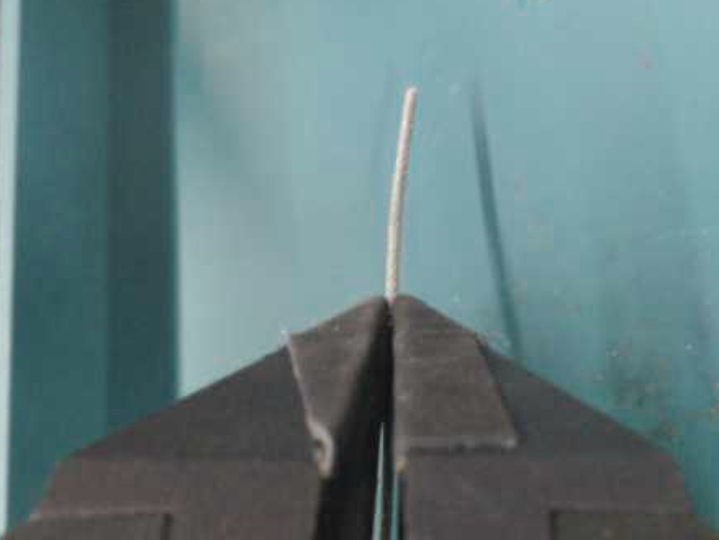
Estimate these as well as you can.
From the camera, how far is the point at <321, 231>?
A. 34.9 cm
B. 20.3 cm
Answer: B. 20.3 cm
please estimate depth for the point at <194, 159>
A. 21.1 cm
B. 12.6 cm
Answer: A. 21.1 cm
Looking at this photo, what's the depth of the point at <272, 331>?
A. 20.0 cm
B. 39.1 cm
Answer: A. 20.0 cm
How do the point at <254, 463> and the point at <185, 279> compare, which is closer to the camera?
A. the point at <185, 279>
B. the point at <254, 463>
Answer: B. the point at <254, 463>
